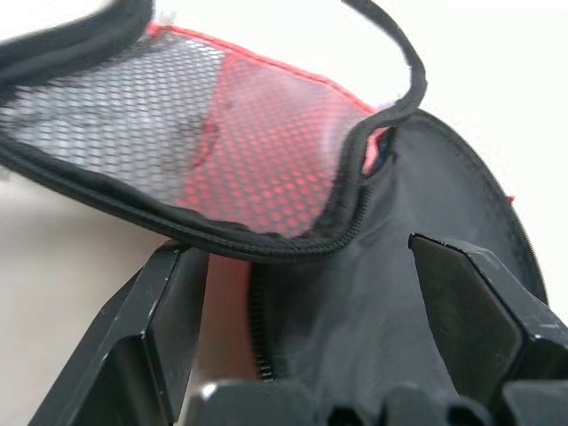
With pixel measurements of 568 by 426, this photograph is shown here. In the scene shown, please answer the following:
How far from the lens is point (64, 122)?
97 millimetres

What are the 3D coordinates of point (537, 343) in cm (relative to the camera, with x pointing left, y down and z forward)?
(-4.2, 2.2, 5.8)

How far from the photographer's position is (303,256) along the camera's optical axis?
0.293 ft

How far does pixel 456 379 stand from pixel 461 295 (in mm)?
19

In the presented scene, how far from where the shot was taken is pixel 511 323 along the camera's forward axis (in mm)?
61

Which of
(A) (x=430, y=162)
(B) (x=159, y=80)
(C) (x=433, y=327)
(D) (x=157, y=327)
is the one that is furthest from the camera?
(A) (x=430, y=162)

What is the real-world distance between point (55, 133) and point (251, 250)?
0.063 meters

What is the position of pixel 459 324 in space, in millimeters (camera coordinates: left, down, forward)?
(-38, 24, 75)

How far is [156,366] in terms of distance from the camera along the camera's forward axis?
62mm

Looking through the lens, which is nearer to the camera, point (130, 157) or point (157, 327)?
point (157, 327)

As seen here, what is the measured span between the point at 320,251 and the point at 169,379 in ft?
0.155

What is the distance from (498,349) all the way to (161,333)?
0.061 metres

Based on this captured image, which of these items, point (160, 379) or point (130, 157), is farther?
point (130, 157)

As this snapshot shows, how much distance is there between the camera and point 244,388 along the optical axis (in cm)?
5.3

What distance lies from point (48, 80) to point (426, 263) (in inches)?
4.71

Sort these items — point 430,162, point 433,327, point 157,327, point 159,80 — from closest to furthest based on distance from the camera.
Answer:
point 157,327
point 433,327
point 159,80
point 430,162

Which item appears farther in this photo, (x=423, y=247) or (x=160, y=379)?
(x=423, y=247)

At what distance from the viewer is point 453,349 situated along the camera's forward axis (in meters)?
0.077

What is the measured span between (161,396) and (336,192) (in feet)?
0.247

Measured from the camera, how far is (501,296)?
0.065 meters

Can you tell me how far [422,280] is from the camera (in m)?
0.096

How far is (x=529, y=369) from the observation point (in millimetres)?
60

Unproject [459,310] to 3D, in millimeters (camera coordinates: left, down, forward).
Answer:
(-38, 21, 75)
